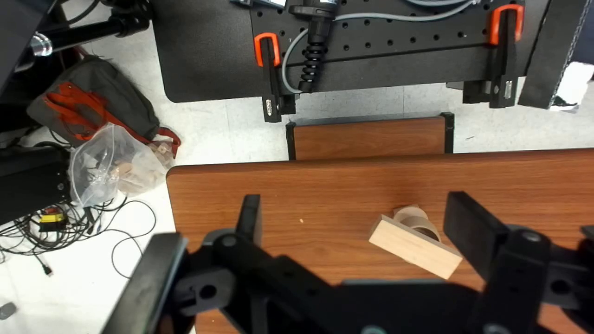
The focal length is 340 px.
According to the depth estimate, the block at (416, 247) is 13.8 inches from the camera.
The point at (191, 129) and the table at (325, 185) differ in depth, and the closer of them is the table at (325, 185).
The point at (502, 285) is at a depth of 3.4 inches.
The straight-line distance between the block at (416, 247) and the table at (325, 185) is 5.5 inches.
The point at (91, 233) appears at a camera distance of 61.7 inches.
